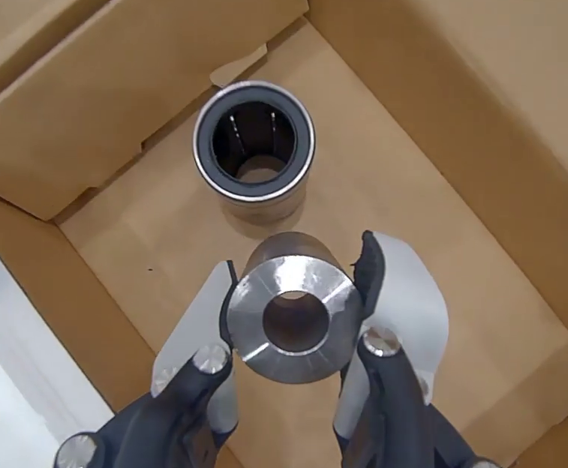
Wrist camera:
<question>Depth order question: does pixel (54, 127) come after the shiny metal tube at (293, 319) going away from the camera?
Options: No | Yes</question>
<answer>Yes</answer>
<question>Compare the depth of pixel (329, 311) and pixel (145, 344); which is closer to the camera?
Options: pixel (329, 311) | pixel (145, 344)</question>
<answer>pixel (329, 311)</answer>
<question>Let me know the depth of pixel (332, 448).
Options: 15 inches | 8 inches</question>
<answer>8 inches</answer>
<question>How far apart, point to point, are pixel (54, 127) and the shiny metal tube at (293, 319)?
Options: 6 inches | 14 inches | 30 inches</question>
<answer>6 inches</answer>
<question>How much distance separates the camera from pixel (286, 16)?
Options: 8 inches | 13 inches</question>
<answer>8 inches</answer>
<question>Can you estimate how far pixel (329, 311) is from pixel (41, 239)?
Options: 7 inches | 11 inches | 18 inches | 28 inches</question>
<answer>7 inches</answer>
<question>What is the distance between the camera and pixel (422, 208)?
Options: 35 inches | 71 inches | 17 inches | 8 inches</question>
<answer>8 inches</answer>
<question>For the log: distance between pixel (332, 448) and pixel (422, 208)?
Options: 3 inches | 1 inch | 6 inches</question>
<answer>6 inches</answer>
